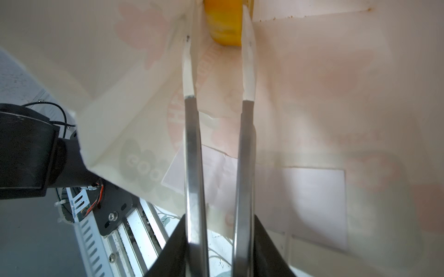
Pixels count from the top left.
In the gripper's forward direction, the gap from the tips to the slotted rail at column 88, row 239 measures 0.085 meters.
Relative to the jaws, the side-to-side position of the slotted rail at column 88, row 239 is 0.200 meters to the left.
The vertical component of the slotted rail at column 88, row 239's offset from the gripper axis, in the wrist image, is 0.154 meters down.
